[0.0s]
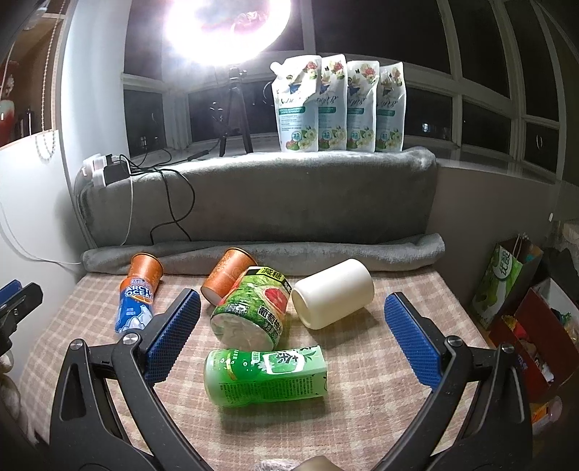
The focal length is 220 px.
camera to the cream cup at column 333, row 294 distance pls Somewhere near 0.266 m.
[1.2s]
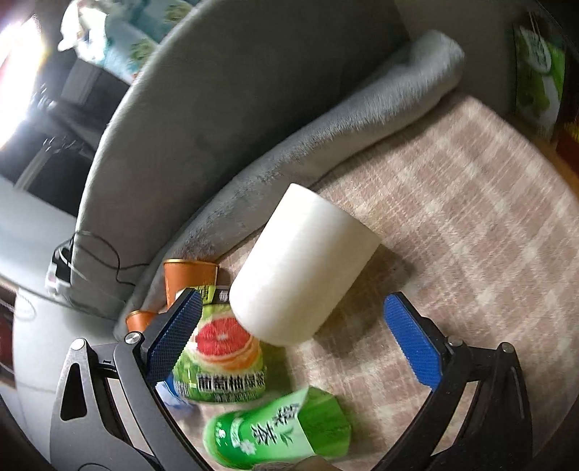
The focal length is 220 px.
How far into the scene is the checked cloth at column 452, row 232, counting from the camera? It's roughly 0.127 m from the lens.
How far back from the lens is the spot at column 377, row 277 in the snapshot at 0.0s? It's roughly 0.371 m from the lens.
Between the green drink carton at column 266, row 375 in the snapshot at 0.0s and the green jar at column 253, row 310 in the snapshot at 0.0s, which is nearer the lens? The green drink carton is closer to the camera.
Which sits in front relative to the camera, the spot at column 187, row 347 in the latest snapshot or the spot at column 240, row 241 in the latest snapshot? Pretty sure it's the spot at column 187, row 347 in the latest snapshot.
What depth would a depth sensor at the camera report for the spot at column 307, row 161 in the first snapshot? 0.362 m, roughly.
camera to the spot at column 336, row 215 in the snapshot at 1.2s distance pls I'd say 0.116 m.
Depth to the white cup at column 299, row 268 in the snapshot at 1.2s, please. 0.122 m, roughly.
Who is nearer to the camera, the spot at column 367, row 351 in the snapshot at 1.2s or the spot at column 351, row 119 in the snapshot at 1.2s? That's the spot at column 367, row 351 in the snapshot at 1.2s.
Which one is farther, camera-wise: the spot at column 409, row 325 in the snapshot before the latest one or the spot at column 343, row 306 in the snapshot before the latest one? Farther: the spot at column 343, row 306 in the snapshot before the latest one
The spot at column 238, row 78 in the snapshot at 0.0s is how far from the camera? Estimated at 0.391 m.
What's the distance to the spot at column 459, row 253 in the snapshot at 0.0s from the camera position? Its depth is about 0.436 m.
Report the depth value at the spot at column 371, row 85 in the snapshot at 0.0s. I'd say 0.390 m.
